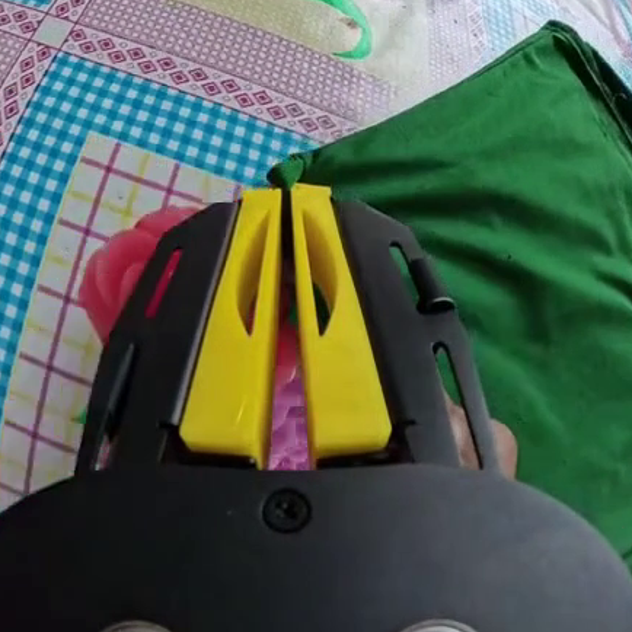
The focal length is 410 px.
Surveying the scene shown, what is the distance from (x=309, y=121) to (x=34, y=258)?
14.8 centimetres

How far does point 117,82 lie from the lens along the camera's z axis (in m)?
0.160

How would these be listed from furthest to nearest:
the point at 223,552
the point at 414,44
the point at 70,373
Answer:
the point at 414,44 → the point at 70,373 → the point at 223,552

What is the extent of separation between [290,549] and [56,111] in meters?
0.195

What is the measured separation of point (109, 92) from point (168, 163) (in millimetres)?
49

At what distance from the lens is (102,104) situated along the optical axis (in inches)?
6.19

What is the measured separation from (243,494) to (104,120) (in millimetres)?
175

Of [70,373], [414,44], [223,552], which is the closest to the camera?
[223,552]

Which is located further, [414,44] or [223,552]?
[414,44]

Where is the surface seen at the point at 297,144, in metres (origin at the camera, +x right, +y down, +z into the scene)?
(-0.009, -0.084, 0.190)

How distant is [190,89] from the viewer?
172 mm

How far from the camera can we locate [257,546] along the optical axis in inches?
2.00

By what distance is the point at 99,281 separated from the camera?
156 mm

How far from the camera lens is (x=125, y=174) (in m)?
0.161

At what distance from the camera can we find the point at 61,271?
0.151 meters

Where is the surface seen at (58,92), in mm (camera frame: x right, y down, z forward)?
(-124, -98, 150)

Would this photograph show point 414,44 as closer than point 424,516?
No

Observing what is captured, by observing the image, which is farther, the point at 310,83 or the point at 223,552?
the point at 310,83

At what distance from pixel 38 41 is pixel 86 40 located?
2.7cm

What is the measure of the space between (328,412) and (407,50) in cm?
24.5

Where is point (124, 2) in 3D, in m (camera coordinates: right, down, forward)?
(-0.106, -0.163, 0.160)

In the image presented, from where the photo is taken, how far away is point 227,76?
0.588ft

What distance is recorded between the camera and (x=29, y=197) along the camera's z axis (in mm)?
146
